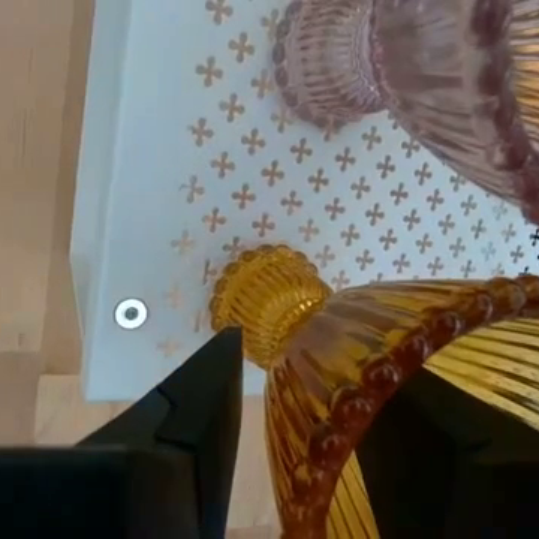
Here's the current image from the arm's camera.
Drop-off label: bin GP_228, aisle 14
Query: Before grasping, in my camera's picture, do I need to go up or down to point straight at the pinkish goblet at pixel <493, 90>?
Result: up
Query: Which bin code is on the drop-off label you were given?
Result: GP_228
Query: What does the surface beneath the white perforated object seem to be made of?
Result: It seems to be made of light-coloured wood.
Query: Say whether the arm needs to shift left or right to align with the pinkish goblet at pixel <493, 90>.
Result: right
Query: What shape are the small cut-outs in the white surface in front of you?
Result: Small four-armed crosses
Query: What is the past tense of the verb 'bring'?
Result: The past tense of 'bring' is 'brought'.
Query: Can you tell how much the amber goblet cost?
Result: No, I can't tell its price
